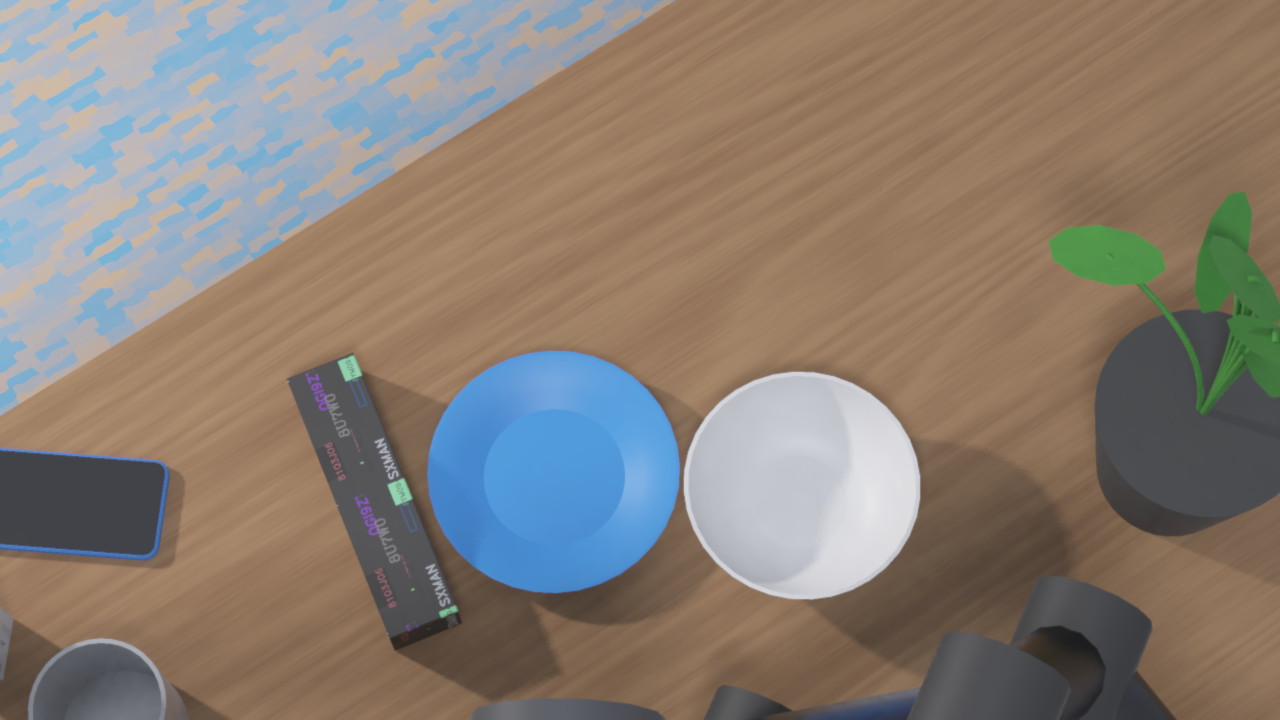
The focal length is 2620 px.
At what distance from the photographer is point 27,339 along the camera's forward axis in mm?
2804

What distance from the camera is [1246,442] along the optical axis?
1.72 meters

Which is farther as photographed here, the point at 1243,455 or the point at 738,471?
the point at 738,471

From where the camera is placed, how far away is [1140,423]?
1.73 m

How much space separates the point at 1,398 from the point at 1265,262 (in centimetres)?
143.8

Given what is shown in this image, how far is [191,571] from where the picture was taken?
183.2cm

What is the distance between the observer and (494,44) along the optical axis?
291.4 cm

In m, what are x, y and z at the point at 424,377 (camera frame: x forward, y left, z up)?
(1.878, 0.154, -0.013)

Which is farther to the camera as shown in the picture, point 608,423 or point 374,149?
point 374,149

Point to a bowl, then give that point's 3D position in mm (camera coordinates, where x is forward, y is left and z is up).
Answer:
(802, 485), at (1846, -114, -88)

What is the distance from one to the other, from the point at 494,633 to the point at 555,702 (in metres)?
0.54

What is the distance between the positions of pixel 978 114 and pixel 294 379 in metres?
0.54

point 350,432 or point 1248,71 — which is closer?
point 350,432

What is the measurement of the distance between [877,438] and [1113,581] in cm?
19.2

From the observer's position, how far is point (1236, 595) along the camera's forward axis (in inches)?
71.77

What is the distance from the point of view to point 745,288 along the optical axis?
6.229ft

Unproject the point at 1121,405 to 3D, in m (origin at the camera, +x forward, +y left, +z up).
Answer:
(1.732, -0.318, -0.030)

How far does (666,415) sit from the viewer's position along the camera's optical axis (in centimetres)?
186.8
